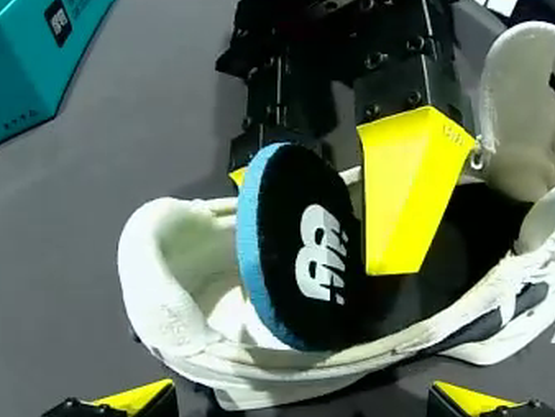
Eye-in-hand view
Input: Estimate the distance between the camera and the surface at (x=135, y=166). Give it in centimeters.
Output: The surface at (x=135, y=166) sits about 26.3 cm away.
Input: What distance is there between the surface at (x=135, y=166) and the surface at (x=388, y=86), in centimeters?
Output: I'd say 23.0 cm.
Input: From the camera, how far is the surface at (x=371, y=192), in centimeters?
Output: 8.3 cm from the camera.
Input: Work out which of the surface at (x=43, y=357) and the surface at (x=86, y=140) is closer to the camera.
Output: The surface at (x=43, y=357) is closer.
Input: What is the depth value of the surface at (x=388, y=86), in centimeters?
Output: 8.2 cm, roughly.
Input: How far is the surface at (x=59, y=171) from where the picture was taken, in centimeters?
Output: Approximately 27.2 cm.
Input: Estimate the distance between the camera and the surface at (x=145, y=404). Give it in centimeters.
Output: Somewhere near 8.7 cm.
